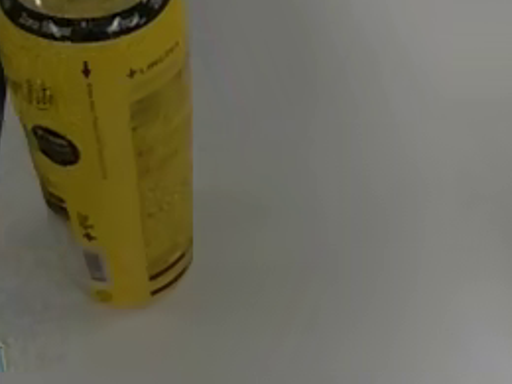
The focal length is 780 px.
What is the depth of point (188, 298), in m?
0.353
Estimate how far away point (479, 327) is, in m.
0.360
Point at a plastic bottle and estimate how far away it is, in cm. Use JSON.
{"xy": [95, 56], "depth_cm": 23.7}
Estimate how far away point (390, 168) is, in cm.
41.9
